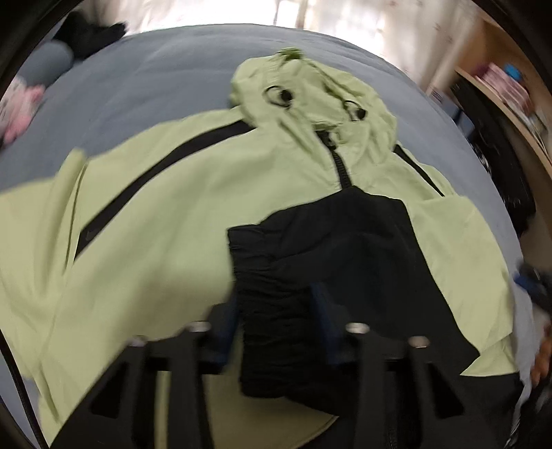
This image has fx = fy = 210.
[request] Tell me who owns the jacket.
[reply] I can't tell from the photo who owns it.
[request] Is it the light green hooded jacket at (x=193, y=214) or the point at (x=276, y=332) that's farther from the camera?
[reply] light green hooded jacket
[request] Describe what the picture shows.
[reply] A light green hooded jacket with black stripes lies spread on a grey-blue surface, with a bunched black cloth on top of it and dark gripper fingers blurred in the foreground.
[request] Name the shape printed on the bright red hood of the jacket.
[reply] The hood is light green, not red.
